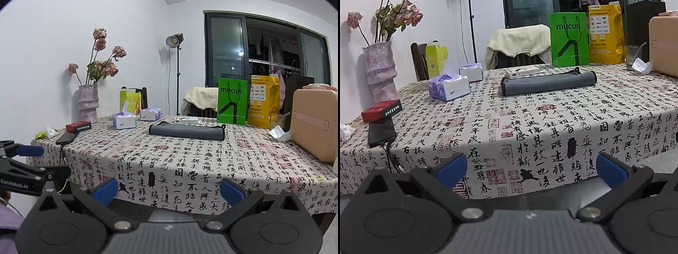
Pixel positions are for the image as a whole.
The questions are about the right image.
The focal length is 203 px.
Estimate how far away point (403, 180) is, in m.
0.077
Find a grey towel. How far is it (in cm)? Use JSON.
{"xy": [549, 83], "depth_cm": 58.5}
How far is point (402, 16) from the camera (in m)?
0.585
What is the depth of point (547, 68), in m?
0.959
